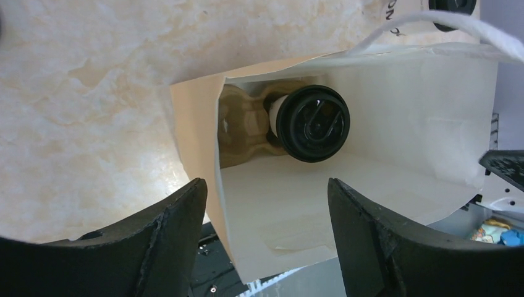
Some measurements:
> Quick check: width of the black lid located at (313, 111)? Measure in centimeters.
around 8.3 cm
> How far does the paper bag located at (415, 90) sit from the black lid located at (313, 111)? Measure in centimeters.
around 10.3 cm
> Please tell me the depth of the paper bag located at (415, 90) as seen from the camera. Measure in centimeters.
around 26.7 cm
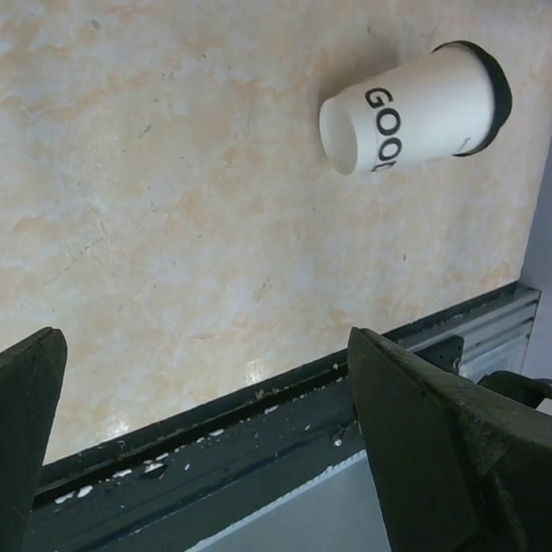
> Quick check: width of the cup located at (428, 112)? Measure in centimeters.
around 7.3 cm
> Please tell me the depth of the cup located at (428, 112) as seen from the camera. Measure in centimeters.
around 36.3 cm
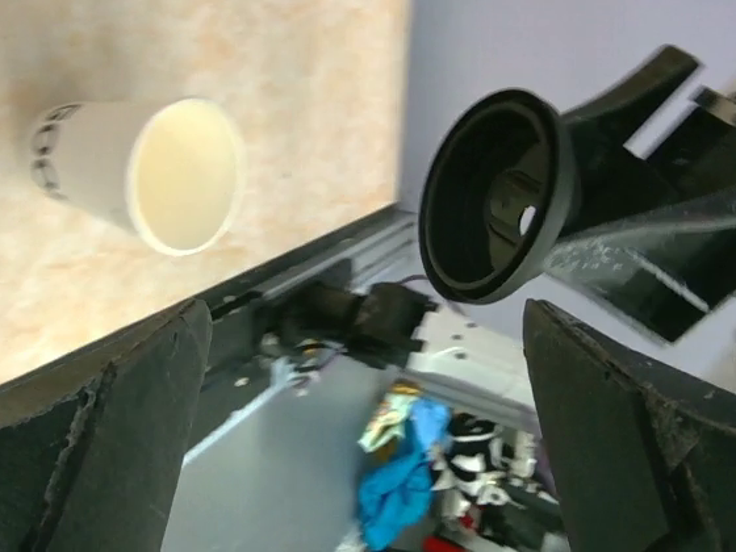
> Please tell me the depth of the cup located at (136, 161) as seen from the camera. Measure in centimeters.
around 28.2 cm
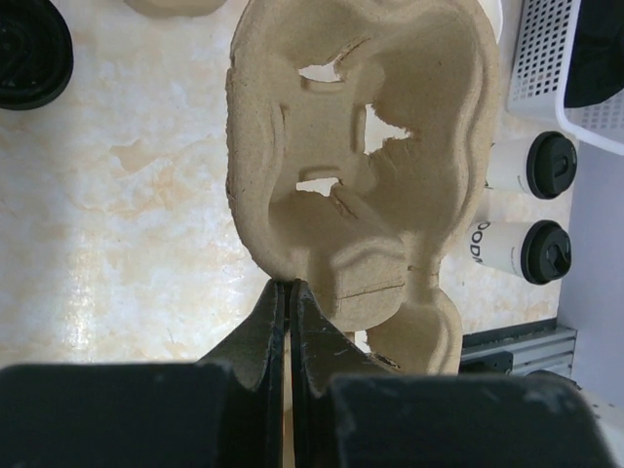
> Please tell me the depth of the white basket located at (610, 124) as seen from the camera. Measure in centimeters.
around 70.3 cm
